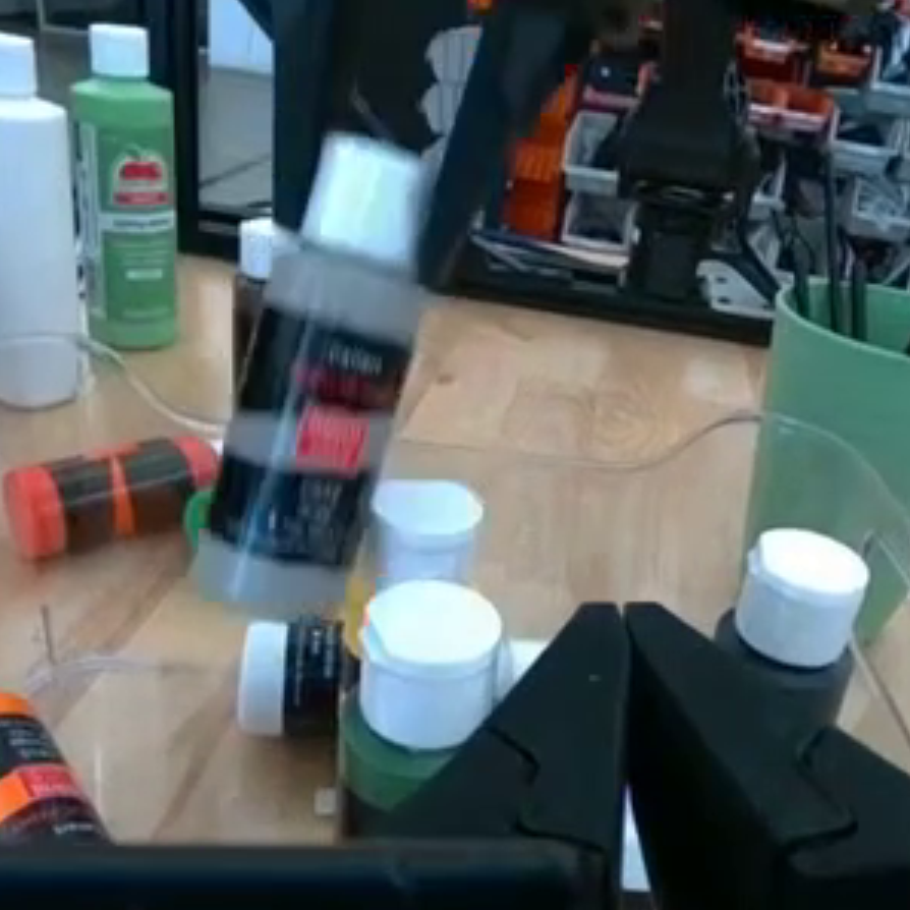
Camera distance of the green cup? Depth: 32 cm.
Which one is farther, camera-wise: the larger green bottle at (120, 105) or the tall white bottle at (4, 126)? The more distant is the larger green bottle.
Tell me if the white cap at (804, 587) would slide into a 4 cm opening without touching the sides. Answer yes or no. yes
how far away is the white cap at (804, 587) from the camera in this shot 21 cm from the camera.
